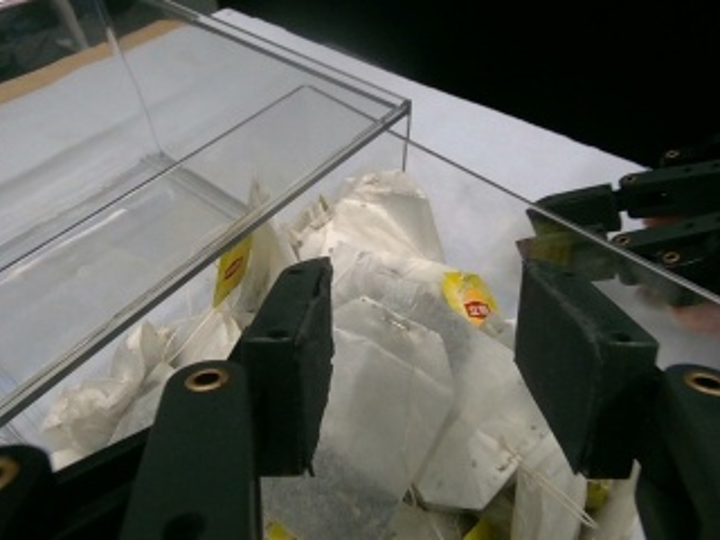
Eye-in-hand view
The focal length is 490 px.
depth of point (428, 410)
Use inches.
The depth is 4.3 inches.
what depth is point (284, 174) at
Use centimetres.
It's about 17.7 centimetres away.
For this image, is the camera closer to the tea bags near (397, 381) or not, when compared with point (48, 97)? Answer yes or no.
yes
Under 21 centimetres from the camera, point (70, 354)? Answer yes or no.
yes
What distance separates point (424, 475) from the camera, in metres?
The depth is 0.109 metres.
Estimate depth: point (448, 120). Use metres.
Depth: 0.346 metres.
